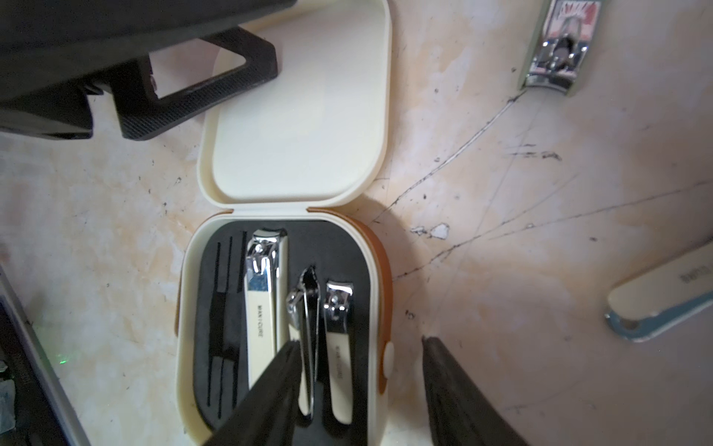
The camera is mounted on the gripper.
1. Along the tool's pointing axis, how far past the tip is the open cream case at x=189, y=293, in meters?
Around 0.036 m
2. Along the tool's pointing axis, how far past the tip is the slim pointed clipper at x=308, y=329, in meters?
Around 0.012 m
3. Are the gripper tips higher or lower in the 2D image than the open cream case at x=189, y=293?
Lower
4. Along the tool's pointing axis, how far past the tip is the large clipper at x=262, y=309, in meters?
Around 0.019 m
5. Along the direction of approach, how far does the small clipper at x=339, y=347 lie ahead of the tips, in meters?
Around 0.006 m
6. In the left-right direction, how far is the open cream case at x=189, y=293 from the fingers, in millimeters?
Left by 86 mm
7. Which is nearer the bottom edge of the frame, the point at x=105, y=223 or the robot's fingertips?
The robot's fingertips
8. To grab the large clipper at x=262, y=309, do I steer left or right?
Left
